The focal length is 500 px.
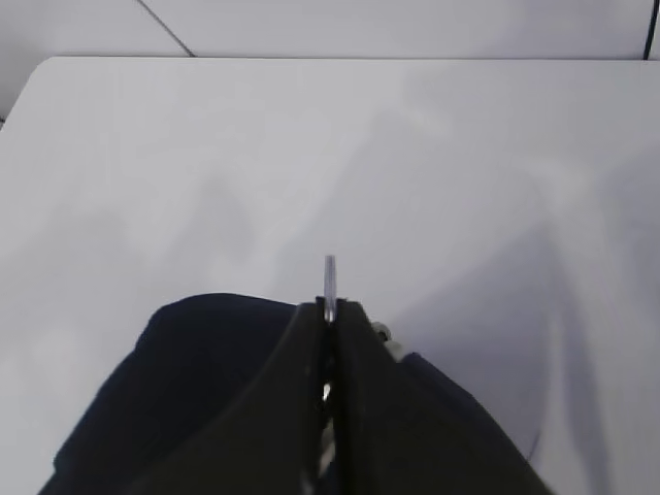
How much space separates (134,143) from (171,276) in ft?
0.532

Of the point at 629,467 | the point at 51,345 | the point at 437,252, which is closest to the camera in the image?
the point at 629,467

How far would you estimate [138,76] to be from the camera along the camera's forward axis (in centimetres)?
54.6

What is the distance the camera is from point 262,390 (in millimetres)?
80

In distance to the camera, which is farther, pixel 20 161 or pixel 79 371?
pixel 20 161

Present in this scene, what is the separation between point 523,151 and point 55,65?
0.564 m

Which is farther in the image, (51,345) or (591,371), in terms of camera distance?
(51,345)

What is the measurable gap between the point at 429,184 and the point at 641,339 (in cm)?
15.9

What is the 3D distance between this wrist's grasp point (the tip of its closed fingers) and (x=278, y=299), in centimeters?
25.9

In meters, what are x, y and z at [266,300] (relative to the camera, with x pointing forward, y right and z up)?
(0.379, -0.049, -0.054)

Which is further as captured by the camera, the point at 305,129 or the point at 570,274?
the point at 305,129

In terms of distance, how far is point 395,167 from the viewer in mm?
377

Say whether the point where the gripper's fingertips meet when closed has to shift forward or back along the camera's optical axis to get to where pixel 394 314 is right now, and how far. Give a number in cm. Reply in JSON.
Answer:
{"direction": "forward", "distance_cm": 21.6}

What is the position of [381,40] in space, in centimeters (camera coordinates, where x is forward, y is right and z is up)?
(40.4, 3.9, 14.9)

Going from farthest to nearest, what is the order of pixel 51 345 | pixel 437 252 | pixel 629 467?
pixel 51 345 > pixel 437 252 > pixel 629 467

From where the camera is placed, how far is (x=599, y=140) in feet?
1.062

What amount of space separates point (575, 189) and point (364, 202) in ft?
0.462

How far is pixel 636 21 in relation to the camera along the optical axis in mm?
315

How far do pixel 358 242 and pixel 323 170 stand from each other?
7.2 cm

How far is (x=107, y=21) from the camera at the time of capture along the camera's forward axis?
1.679 ft

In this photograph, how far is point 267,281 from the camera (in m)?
0.386

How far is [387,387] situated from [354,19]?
0.362 m

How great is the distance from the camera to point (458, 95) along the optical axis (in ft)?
1.237

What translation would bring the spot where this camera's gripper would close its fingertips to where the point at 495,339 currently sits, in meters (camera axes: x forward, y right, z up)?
(0.185, 0.100, -0.042)

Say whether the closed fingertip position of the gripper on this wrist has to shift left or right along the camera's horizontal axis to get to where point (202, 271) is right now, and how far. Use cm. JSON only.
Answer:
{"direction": "left", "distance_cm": 10.5}

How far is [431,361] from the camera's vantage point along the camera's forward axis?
317 millimetres

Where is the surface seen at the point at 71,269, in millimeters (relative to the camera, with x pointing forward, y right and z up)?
(479, -245, -39)
